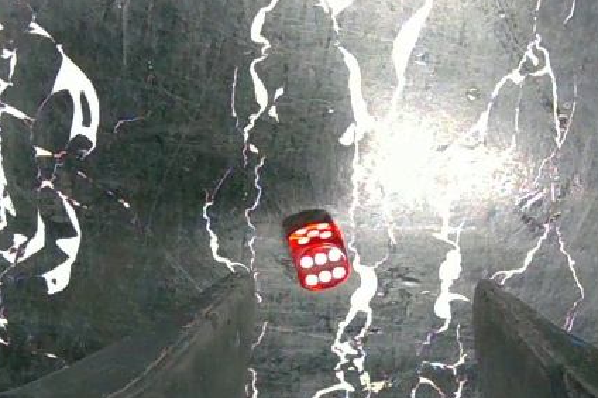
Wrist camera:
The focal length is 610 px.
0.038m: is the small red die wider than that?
No.
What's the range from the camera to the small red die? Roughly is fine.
I'd say 0.21m.
